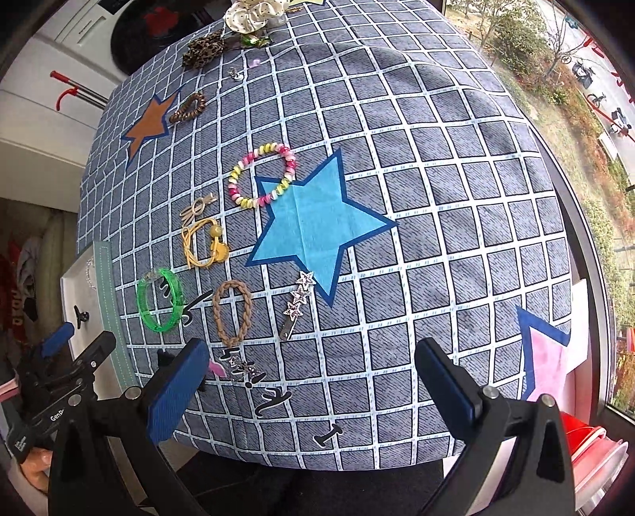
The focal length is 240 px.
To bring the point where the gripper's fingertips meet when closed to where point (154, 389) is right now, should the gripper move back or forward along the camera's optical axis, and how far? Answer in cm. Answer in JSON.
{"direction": "back", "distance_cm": 6.7}

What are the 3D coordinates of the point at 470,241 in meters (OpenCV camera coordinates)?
(0.142, -0.027, 0.183)

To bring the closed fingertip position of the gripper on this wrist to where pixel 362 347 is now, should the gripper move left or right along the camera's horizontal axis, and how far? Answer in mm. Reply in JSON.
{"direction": "right", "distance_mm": 42}

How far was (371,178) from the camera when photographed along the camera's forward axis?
0.205 metres

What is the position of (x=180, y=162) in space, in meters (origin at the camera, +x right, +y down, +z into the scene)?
(-0.167, -0.139, 0.259)

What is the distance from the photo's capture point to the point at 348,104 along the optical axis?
0.213m

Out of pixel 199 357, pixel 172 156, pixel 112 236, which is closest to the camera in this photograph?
pixel 199 357

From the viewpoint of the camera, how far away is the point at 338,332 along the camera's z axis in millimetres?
206

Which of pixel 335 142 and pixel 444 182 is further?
pixel 335 142

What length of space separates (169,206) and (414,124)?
0.293 meters

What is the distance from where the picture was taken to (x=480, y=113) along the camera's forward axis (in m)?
0.170

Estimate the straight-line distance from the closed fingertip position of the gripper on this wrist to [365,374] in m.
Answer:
0.100

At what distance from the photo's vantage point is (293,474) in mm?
213

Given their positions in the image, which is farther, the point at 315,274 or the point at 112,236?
the point at 112,236

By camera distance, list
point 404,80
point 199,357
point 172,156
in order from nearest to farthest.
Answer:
1. point 199,357
2. point 404,80
3. point 172,156

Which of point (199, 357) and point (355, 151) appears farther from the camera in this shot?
point (355, 151)

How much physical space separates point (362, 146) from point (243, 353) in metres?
0.235

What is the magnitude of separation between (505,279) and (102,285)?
494 millimetres

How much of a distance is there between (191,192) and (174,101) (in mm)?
201

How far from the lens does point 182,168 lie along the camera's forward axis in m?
0.258

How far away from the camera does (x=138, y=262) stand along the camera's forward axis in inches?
10.76

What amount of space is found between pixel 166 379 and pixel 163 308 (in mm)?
230

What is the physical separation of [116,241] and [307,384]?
0.345 meters

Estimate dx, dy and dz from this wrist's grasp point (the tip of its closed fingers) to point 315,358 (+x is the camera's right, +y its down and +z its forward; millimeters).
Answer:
(2, 42, 82)

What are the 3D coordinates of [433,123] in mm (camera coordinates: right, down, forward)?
(123, -149, 191)

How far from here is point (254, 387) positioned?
0.221m

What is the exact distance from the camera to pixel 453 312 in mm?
185
